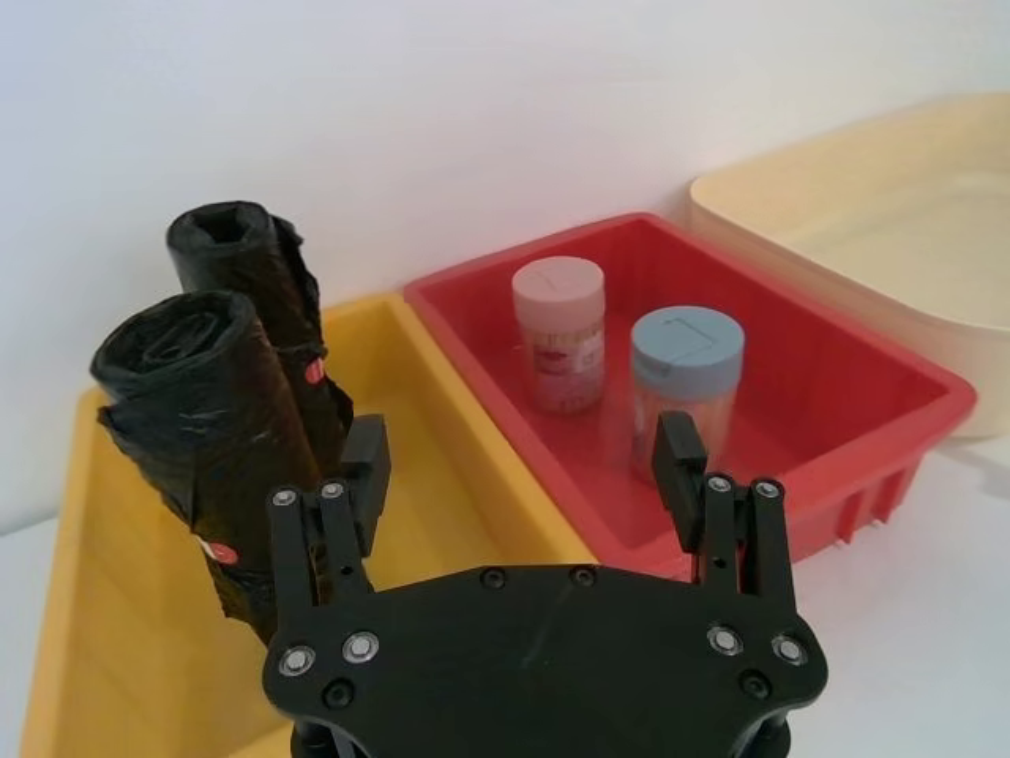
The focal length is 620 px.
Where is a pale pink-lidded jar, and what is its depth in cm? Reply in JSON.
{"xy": [559, 300], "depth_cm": 32.1}
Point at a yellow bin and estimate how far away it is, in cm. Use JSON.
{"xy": [145, 675], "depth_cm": 25.1}
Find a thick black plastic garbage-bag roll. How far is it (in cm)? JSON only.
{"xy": [201, 411], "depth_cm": 16.4}
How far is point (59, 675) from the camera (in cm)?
20.0
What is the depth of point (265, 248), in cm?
23.2
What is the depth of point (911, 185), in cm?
56.7
